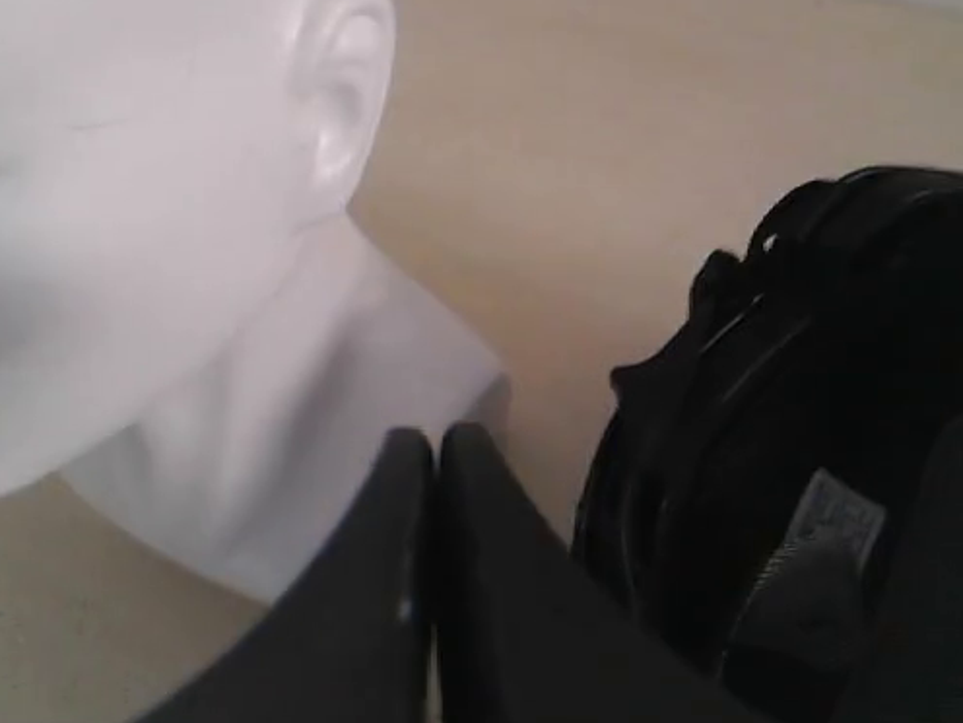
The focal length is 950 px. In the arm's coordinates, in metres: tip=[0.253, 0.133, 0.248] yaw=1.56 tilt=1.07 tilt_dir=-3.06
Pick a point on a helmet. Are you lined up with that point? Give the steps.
Helmet: at (851, 477)
Where the gripper would land if lowered vertically: below the image
Gap right in the image ~ 0.112 m
Gap up in the image ~ 0.096 m
Image right, in the arm's axes = (cos(yaw), sin(yaw)) = (cos(1.56), sin(1.56)) = (0.011, 1.000)
Image up, in the arm's axes = (-sin(yaw), cos(yaw)) = (-1.000, 0.011)
Move = gap right * image right + gap up * image up = 0.112 * (0.011, 1.000) + 0.096 * (-1.000, 0.011) = (-0.095, 0.113) m
Goal = tip + move = (0.253, 0.133) + (-0.095, 0.113) = (0.158, 0.246) m
Length of the move = sqrt((-0.095)**2 + 0.113**2) = 0.148 m
Lined up (within 0.02 m)? 0.148 >= 0.02, so no
